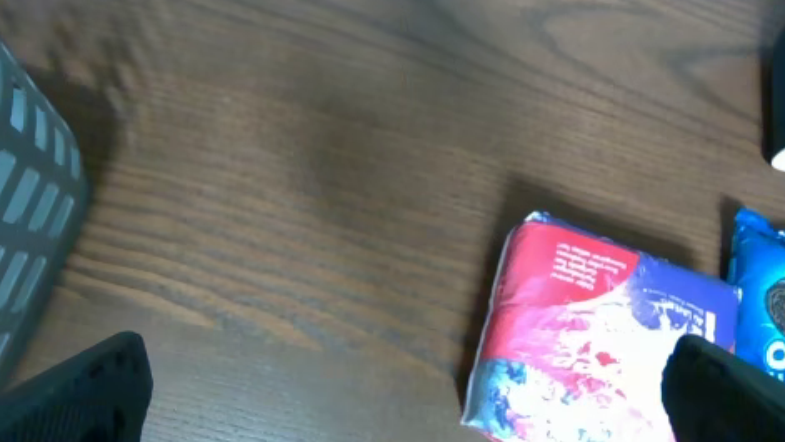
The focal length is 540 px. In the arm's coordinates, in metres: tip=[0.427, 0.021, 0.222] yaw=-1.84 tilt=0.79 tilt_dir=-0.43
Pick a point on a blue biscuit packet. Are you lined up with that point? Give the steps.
Blue biscuit packet: at (772, 252)
Spot straight below the gripper: (338, 354)
Offset right in the picture ≈ 0.266 m
Offset up in the picture ≈ 0.061 m
Picture right, in the arm's axes = (cos(yaw), sin(yaw)) = (cos(-1.84), sin(-1.84)) = (-0.266, -0.964)
Picture up, in the arm's axes = (-sin(yaw), cos(yaw)) = (0.964, -0.266)
Move = offset right × picture right + offset up × picture up = 0.266 × (-0.266, -0.964) + 0.061 × (0.964, -0.266) = (-0.012, -0.273) m
Goal = tip + move = (0.427, 0.021) + (-0.012, -0.273) = (0.415, -0.252) m
Length of the move = √((-0.012)² + (-0.273)²) = 0.273 m
Lined up (within 0.02 m)? 0.273 ≥ 0.02, so no
